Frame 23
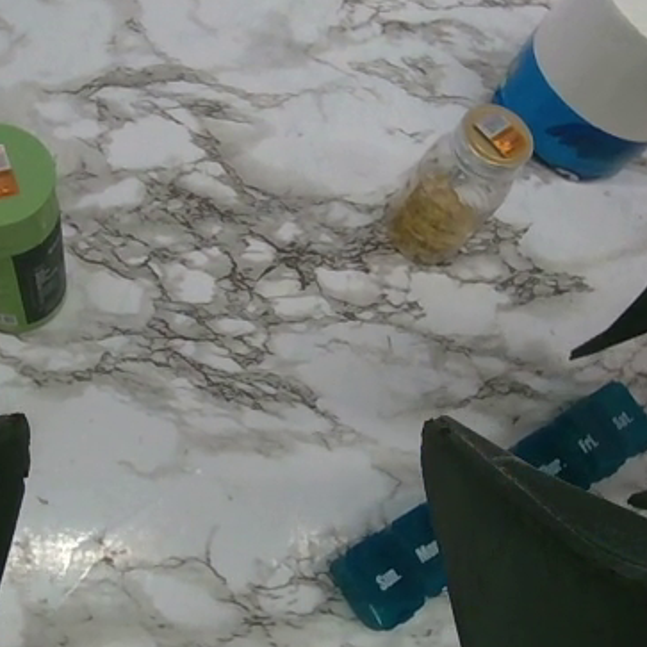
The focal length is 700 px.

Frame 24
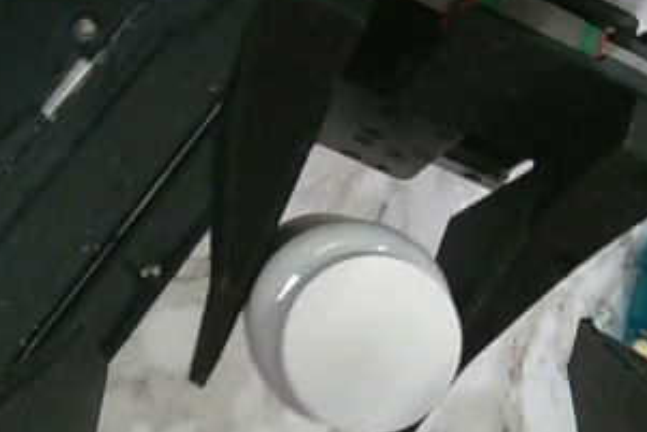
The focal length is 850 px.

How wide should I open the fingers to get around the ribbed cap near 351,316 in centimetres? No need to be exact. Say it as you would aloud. Five centimetres.
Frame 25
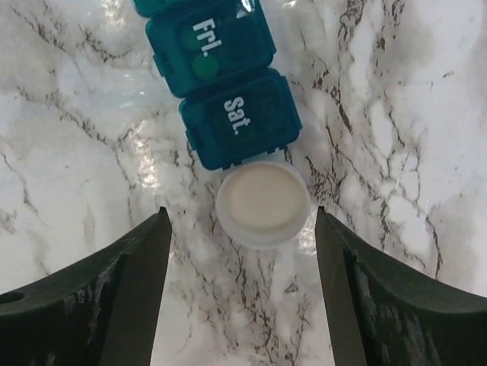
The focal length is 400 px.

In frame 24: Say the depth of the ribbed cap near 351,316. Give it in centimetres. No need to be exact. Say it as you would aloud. Eighteen centimetres.
